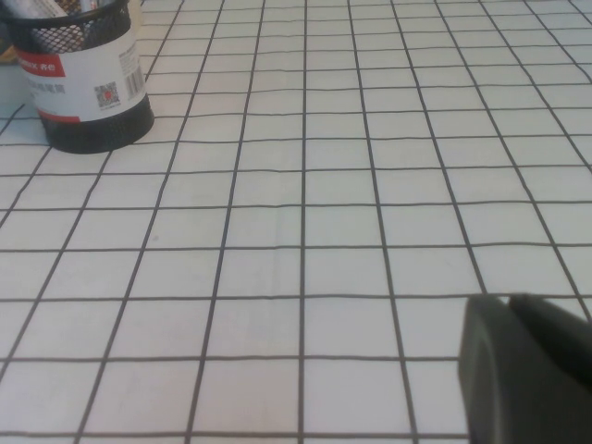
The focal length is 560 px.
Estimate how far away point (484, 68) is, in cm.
49.1
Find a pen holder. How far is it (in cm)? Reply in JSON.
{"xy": [88, 88], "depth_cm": 39.3}
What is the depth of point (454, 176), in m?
0.373
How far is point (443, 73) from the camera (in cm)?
48.6
